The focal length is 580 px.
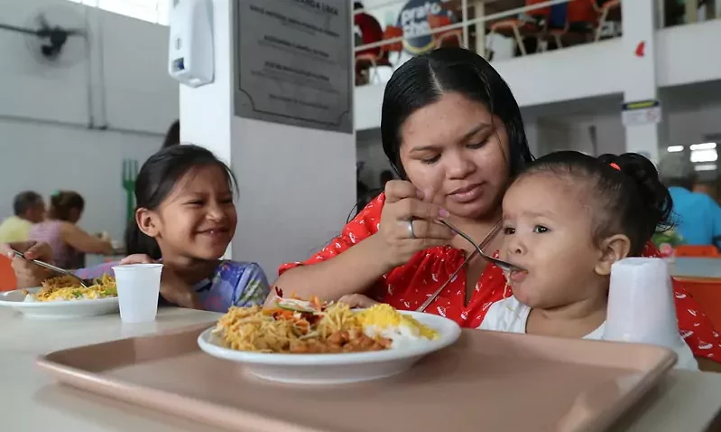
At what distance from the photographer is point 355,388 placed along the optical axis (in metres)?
0.51

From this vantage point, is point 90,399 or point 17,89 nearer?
point 90,399

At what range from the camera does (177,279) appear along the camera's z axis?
1260mm

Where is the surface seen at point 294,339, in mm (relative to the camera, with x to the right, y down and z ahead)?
(-66, 123, 579)

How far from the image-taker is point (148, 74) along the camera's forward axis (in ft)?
22.5

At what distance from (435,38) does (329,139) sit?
401cm

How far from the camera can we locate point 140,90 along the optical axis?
22.2 ft

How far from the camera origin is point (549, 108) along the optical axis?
6156mm

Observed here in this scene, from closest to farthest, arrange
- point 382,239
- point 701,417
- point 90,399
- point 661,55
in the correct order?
point 701,417, point 90,399, point 382,239, point 661,55

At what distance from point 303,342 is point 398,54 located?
6.53 metres

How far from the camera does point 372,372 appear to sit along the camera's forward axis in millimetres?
532

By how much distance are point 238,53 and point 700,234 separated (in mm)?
2921

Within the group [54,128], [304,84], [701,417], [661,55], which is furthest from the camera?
[54,128]

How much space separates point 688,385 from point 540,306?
16.4 inches

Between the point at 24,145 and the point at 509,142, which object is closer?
the point at 509,142

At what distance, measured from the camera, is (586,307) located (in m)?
0.93

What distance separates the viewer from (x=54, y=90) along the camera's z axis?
5988 millimetres

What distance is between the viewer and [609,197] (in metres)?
0.93

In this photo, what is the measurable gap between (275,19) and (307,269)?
4.24 feet

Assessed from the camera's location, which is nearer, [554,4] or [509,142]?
[509,142]

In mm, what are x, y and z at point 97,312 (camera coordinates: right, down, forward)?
(-497, 181, 1093)

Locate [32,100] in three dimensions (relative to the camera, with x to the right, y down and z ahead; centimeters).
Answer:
(-330, -116, 583)

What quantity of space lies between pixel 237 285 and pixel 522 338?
41.9 inches
